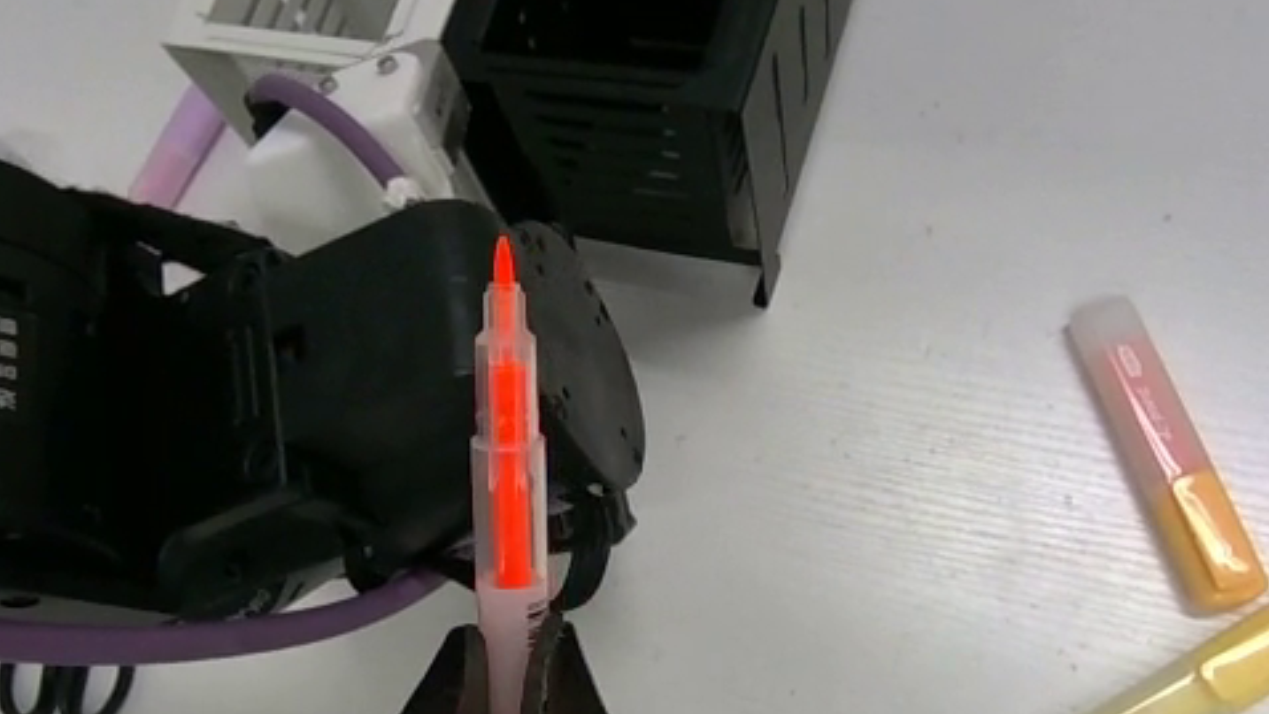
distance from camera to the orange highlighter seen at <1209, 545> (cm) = 35.0
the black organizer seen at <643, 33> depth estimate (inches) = 16.6
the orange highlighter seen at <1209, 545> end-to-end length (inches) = 4.8
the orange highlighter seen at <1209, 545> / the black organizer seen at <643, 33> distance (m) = 0.284
